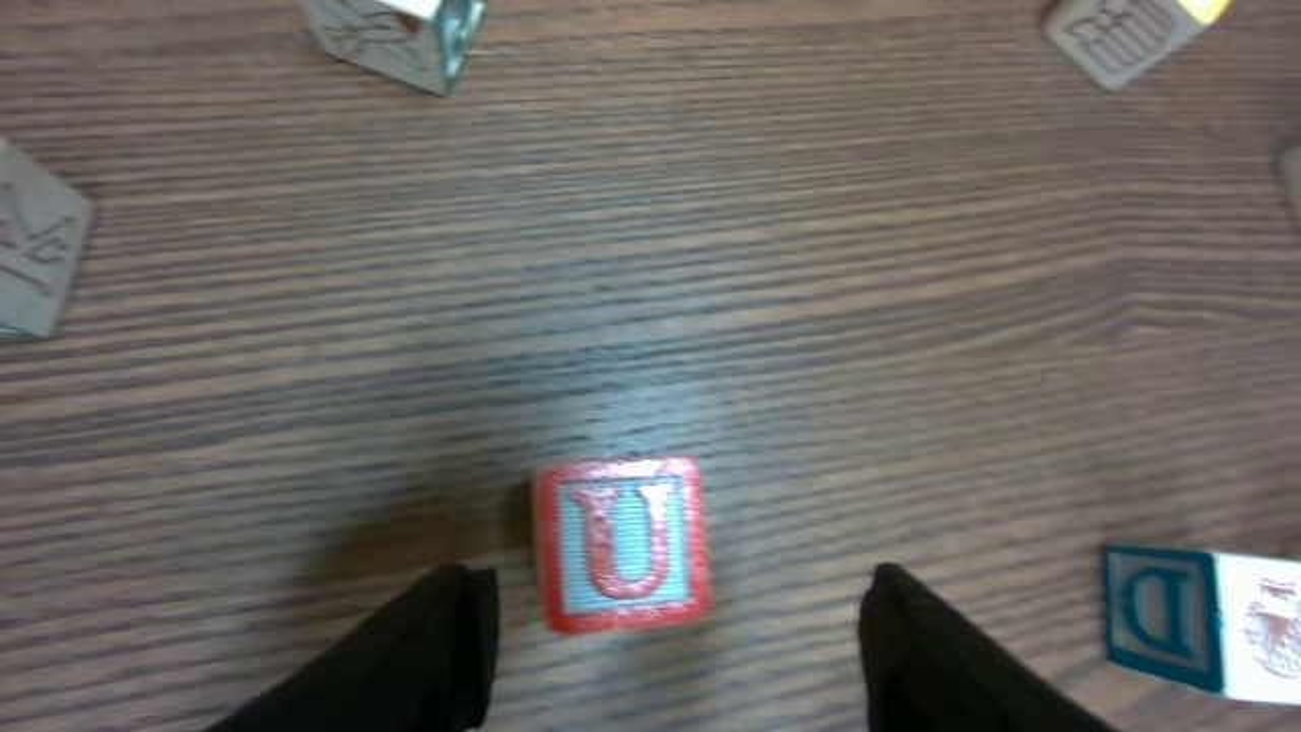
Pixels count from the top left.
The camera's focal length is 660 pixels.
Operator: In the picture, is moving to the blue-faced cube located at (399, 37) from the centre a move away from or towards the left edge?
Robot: towards
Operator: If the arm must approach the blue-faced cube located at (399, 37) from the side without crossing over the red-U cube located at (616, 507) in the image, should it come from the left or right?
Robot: left
